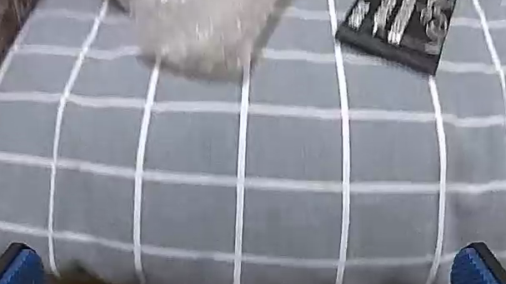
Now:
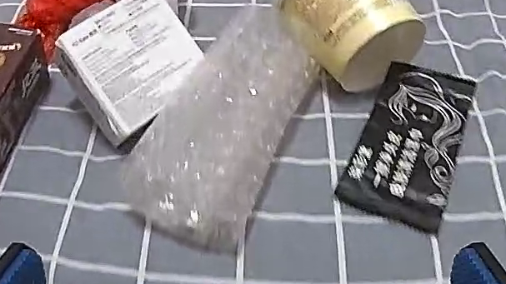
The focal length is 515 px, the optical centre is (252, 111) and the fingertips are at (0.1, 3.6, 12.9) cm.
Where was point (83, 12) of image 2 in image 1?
out of view
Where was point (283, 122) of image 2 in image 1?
out of view
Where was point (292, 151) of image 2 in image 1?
[294, 9]
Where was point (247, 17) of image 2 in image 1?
out of view
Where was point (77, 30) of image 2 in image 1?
out of view
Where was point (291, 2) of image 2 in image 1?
out of view
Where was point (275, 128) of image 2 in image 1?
out of view
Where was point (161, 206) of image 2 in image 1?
[170, 41]
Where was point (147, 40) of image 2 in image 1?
out of view
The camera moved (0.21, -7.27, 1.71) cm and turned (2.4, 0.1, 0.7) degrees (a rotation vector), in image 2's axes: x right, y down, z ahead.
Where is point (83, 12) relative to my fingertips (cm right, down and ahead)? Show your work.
Same point in image 1: out of view, so can't triangulate
Depth ≈ 33.2 cm
Right of the camera ≈ -11.5 cm
Down from the camera ≈ -6.7 cm
Offset = (right, down, depth) − fingertips = (-11.5, -6.7, 33.2) − (0.1, 3.6, 12.9) = (-11.6, -10.3, 20.3) cm
Between the fingers? no
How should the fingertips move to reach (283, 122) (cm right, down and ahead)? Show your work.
Same point in image 1: out of view, so can't triangulate
Depth ≈ 27.5 cm
Right of the camera = (x − centre x) × depth ÷ focal length = (283 − 252) × 27.5 ÷ 515 = 1.7 cm
Down from the camera = (y − centre y) × depth ÷ focal length = (122 − 111) × 27.5 ÷ 515 = 0.6 cm
Offset = (right, down, depth) − fingertips = (1.7, 0.6, 27.5) − (0.1, 3.6, 12.9) = (1.6, -3.0, 14.6) cm
Between the fingers? no
